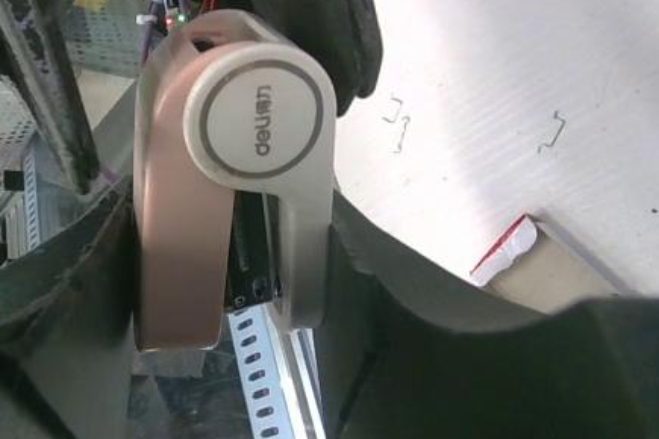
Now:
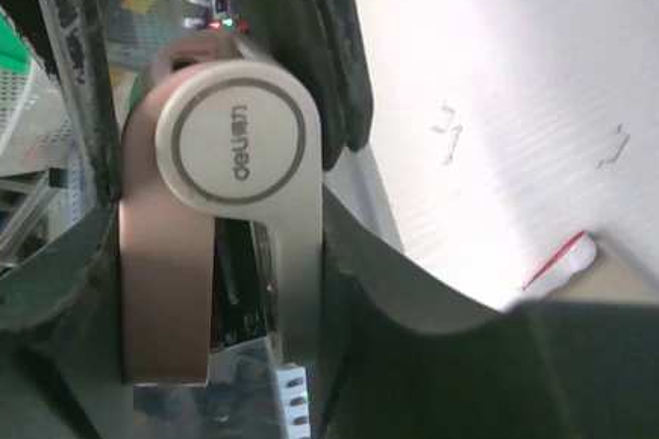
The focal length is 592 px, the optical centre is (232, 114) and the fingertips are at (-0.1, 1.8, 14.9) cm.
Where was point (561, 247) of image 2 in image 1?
[505, 230]
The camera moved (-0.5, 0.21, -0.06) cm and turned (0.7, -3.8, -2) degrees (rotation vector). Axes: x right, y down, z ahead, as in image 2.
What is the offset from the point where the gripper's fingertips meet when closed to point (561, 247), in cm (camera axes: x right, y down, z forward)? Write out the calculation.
Same point in image 1: (505, 230)
Lens distortion: small
With the camera's turn undone = (505, 230) rotated by (-0.7, 3.8, 2) degrees = (550, 252)
Shift in x = 550 - 561 = -11 px
Pixels from centre = 550 - 232 = 318 px
Depth = (focal length * move right - pixels from centre * move ahead) / shift = (592 * (-0.5) - 318 * (-0.06)) / (-11) = (-296 - (-19.08)) / (-11) = -276.92 / (-11) = 25.2 cm
Right of the camera ≈ 14.2 cm
Down from the camera ≈ 5.7 cm
Offset = (right, down, depth) - fingertips = (14.2, 5.7, 25.2) - (-0.1, 1.8, 14.9) = (14.3, 3.9, 10.3) cm
Is that point where the fingertips would close? no
